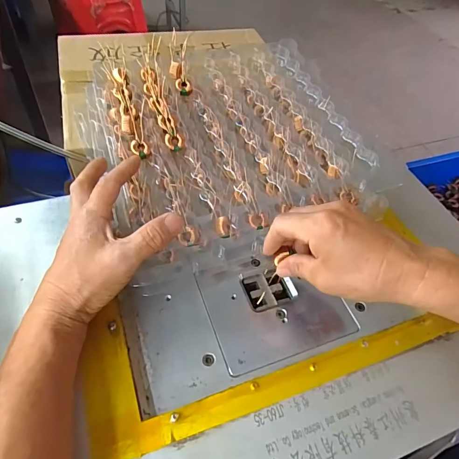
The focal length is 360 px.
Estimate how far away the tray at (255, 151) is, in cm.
42.3
